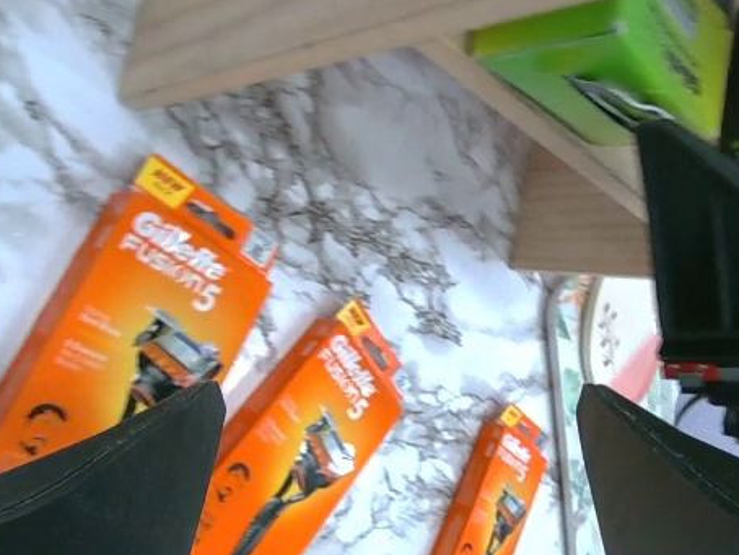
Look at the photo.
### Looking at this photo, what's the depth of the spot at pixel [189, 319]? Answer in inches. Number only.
14.5

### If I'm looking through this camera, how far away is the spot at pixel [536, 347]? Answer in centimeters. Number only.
66.4

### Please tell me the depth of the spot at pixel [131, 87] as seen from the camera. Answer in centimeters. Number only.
34.9

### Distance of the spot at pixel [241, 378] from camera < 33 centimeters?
No

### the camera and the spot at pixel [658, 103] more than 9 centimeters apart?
Yes

